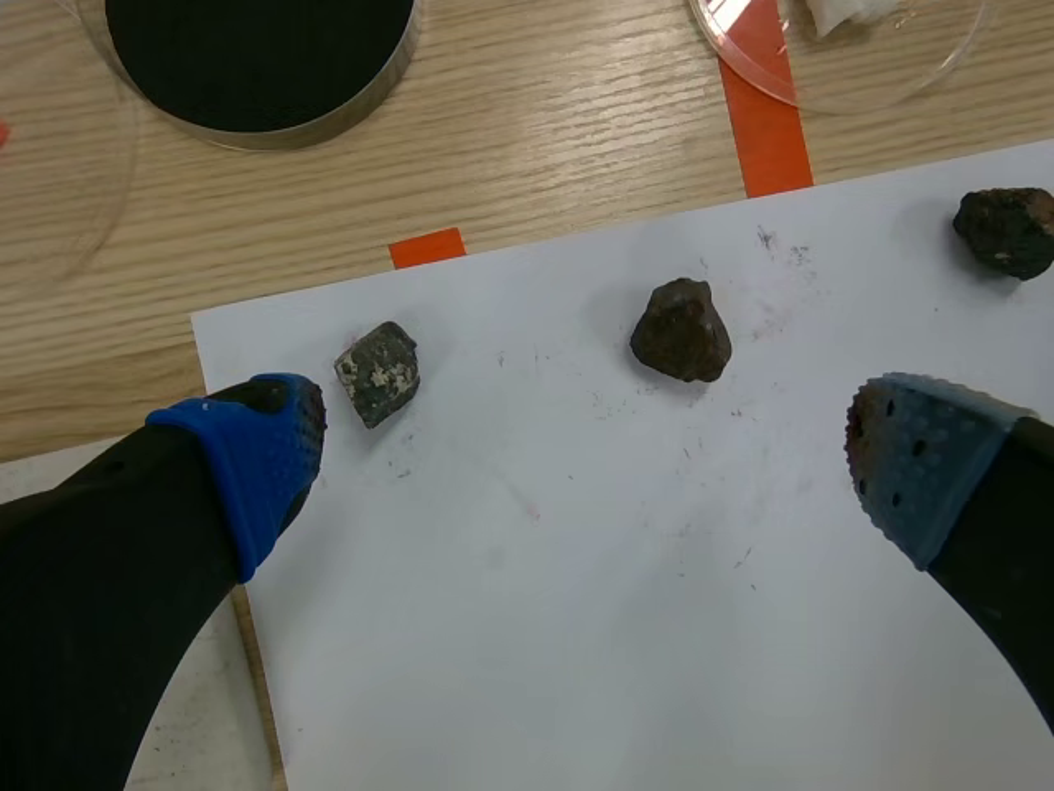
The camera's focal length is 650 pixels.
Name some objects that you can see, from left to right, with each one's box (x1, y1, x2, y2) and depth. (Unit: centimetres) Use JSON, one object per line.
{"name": "clear petri dish", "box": [0, 0, 137, 302], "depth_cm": 17.7}
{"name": "clear petri dish", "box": [72, 0, 422, 150], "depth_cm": 17.3}
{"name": "round black dish", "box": [105, 0, 417, 135], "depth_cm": 17.2}
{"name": "white paper sheet", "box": [194, 142, 1054, 791], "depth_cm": 18.1}
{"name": "dark rock", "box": [334, 321, 420, 428], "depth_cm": 15.7}
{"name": "orange tape strip", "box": [389, 227, 466, 269], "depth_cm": 18.1}
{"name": "dark rock", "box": [631, 278, 733, 382], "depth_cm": 16.5}
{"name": "clear petri dish", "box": [688, 0, 993, 114], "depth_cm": 18.5}
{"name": "orange tape strip", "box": [720, 0, 814, 198], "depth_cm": 18.5}
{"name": "dark rock", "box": [954, 188, 1054, 280], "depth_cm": 17.1}

